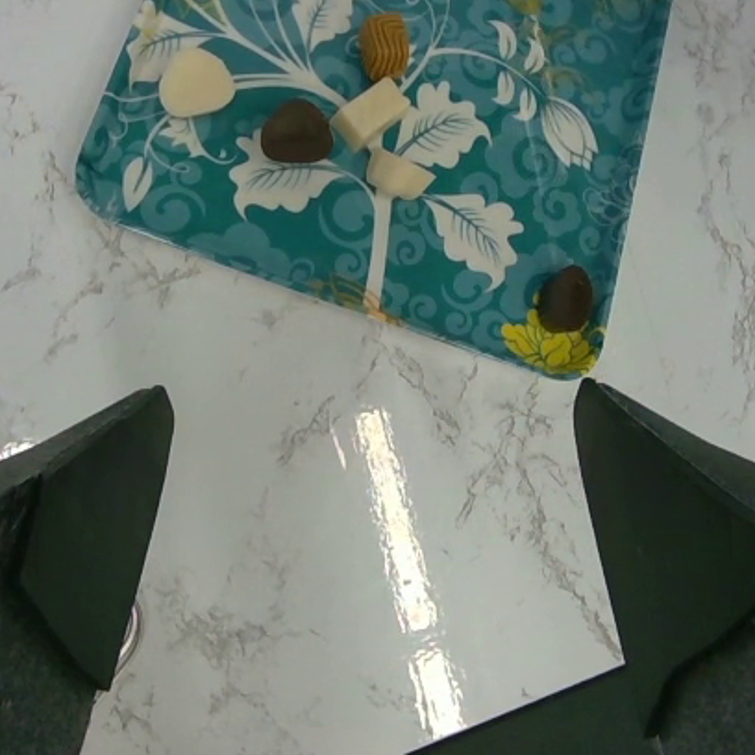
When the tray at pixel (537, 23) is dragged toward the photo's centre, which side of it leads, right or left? Left.
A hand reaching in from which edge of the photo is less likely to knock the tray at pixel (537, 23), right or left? Left.
